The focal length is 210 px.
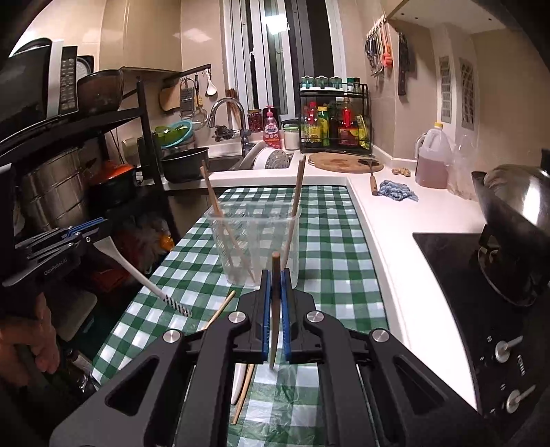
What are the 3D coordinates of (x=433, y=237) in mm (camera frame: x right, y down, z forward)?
(354, 27, 372)

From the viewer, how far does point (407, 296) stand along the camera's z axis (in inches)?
10.48

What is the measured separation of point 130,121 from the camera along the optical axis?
950 millimetres

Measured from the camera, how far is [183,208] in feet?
3.116

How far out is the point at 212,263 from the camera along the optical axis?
46.2cm

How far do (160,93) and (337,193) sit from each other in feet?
4.636

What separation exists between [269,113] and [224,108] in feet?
1.046

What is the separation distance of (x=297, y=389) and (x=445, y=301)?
0.262 metres

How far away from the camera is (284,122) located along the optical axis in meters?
1.251

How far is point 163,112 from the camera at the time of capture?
1251 millimetres

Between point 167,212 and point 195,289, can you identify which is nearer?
point 195,289

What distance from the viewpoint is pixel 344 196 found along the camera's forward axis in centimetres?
72.2

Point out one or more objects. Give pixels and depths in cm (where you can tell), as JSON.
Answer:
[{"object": "checked tablecloth", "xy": [330, 247], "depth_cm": 48.0}, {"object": "clear container", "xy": [254, 240]}, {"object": "chopstick", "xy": [275, 309]}]

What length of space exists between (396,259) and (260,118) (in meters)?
1.197

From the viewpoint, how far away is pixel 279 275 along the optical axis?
116 millimetres

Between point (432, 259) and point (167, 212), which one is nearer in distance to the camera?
point (432, 259)

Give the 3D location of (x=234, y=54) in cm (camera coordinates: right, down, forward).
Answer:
(-27.9, -118.0, 109.5)

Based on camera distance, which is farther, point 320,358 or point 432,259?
point 432,259
